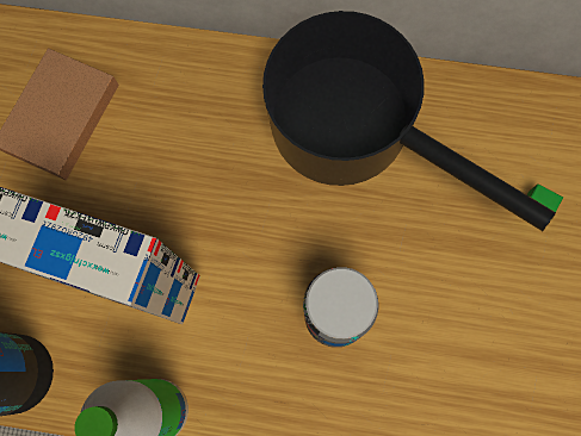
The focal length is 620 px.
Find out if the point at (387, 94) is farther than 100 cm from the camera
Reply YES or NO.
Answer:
NO
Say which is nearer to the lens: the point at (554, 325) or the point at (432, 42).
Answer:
point at (554, 325)
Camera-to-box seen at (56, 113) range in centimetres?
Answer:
73.8
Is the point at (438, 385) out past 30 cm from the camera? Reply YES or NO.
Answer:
YES
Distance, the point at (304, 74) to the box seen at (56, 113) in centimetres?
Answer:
29.7
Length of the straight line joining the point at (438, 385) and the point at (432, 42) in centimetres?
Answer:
63.4
